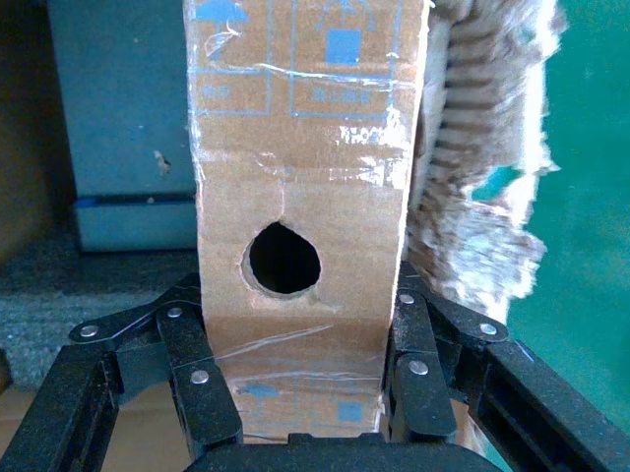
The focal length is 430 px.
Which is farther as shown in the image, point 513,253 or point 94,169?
point 94,169

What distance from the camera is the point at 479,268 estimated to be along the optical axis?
0.192 m

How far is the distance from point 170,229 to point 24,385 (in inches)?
5.97

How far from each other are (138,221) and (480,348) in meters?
0.282

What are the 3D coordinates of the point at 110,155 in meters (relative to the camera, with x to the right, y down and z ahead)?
(-0.154, -0.061, 0.314)

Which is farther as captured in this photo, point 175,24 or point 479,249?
point 175,24

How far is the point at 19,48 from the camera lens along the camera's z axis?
0.329 meters

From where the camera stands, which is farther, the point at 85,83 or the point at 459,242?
the point at 85,83

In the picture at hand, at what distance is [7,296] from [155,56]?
19.1 cm

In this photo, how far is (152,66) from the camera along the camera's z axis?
11.73 inches

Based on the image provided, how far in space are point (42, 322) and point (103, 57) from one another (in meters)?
0.187

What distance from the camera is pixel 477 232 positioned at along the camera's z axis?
18.9cm

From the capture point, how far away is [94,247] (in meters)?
0.324

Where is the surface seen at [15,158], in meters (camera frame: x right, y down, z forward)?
(-0.239, -0.062, 0.324)

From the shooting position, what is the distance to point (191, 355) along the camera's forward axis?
0.312 feet

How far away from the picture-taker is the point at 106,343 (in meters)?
0.098

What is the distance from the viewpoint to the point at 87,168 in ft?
1.031
